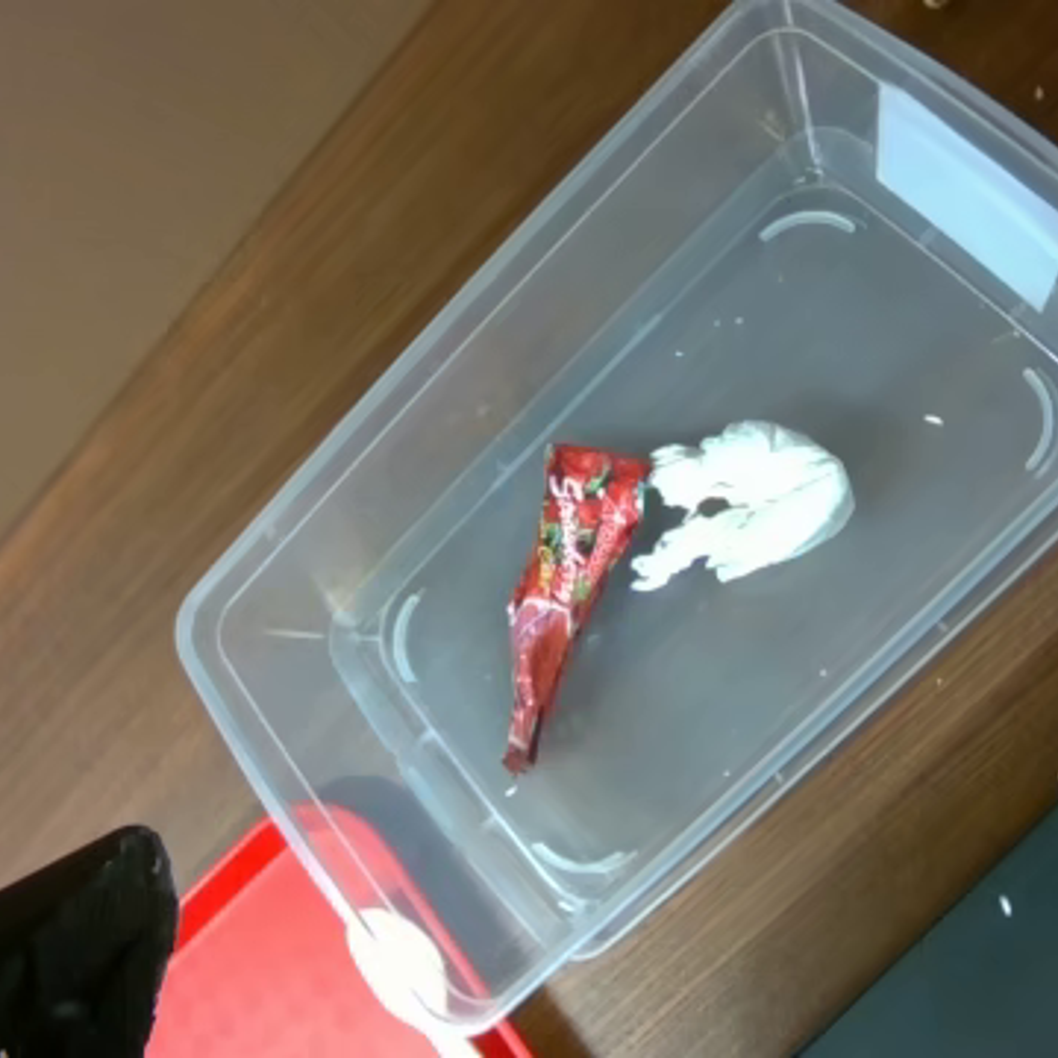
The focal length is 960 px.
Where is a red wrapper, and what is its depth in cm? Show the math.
Pixel: (595, 480)
Opposite edges: (522, 771), (602, 455)
Size in pixels = sqrt((602 - 522)**2 + (771 - 455)**2) = 326 px
Real size ~ 13.3 cm
Distance = focal length * real size / size in pixels = 960 * 13.3 / 326 = 39.2 cm
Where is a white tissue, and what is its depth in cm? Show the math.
Pixel: (759, 468)
Opposite edges: (708, 439), (755, 572)
Size in pixels = sqrt((755 - 708)**2 + (572 - 439)**2) = 141 px
Real size ~ 5.3 cm
Distance = focal length * real size / size in pixels = 960 * 5.3 / 141 = 36.1 cm
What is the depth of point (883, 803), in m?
0.36
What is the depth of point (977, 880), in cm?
34.6
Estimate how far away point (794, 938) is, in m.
0.36
